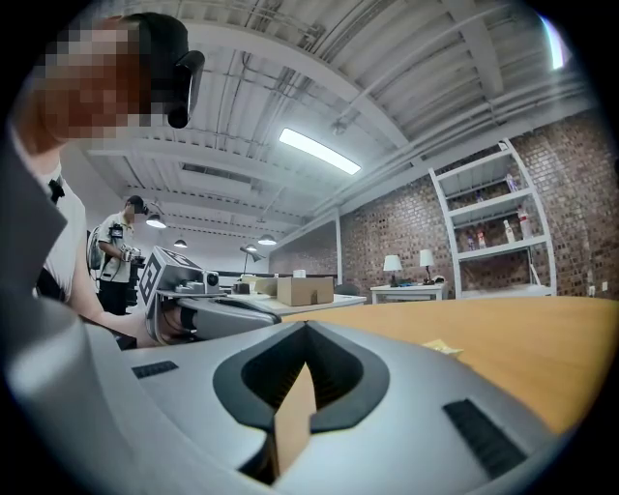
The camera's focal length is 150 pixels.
<question>What is the distance between the camera and pixel x=316, y=251?</question>
<answer>4.01 metres</answer>
<question>What's the z-distance of pixel x=401, y=189 from the camera?</question>
<answer>2.07 metres</answer>
<question>Estimate the camera's range to pixel x=275, y=166.</question>
<answer>2.50 metres</answer>
<question>How far off is pixel x=296, y=166 from whoever took this picture?</question>
<answer>2.45 metres</answer>
<question>How far into the scene is pixel x=231, y=130, counting from the camera?</question>
<answer>1.66 metres</answer>
